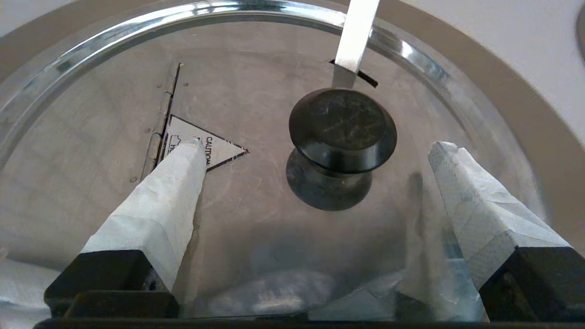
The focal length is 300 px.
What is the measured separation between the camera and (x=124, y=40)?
170 millimetres

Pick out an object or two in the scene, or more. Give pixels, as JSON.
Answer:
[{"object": "knob", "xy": [342, 130]}]

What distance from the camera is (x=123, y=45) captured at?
6.64 inches

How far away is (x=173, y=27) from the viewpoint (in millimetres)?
180

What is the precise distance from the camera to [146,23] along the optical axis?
0.17 meters

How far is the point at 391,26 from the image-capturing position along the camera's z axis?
0.18 metres

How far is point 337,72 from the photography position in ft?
0.58
